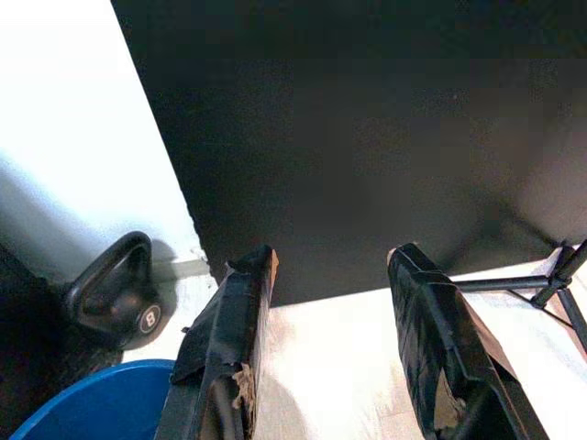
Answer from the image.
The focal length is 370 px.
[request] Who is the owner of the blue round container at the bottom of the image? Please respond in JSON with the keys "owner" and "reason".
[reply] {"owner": null, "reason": "Ownership cannot be determined from the photo."}
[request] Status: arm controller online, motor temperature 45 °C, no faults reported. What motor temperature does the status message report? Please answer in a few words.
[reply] 45 °C
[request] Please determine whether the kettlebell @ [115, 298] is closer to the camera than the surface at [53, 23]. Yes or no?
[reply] no
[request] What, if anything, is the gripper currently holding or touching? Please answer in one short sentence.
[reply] The gripper is not holding anything between its fingers.
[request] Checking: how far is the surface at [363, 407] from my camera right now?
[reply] Its depth is about 711 millimetres.
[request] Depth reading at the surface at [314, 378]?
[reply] Somewhere near 756 millimetres.
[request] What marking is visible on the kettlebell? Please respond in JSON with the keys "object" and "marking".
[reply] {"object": "kettlebell", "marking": "the number 8 inside a light circle"}
